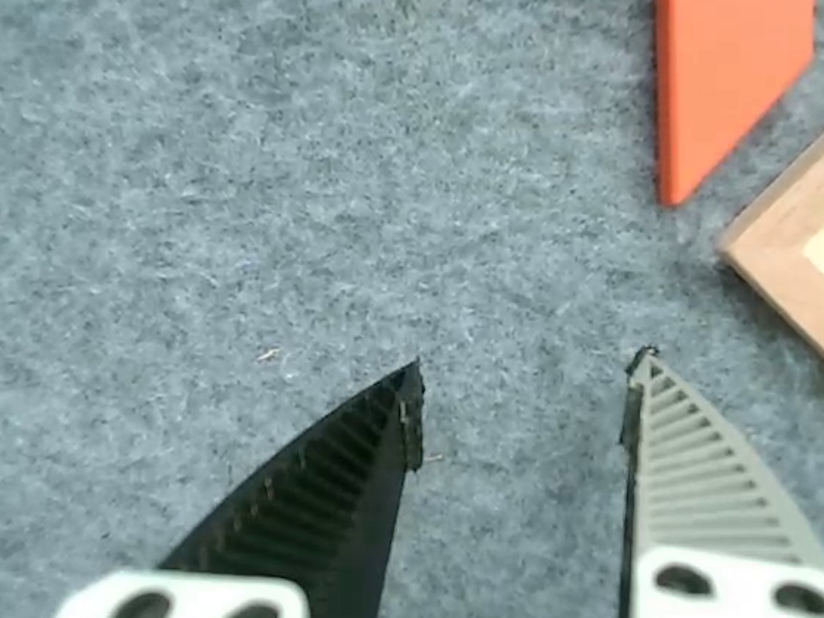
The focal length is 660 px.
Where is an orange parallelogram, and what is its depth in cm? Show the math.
Pixel: (730, 36)
Edges: (656, 69), (805, 69)
Size in the image = 805 − 656 = 149 px
True size ≈ 2.5 cm
Depth = focal length × true size / size in the image = 660 × 2.5 / 149 = 11.1 cm
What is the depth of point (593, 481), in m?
0.142
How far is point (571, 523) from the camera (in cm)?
14.3
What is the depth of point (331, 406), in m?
0.142
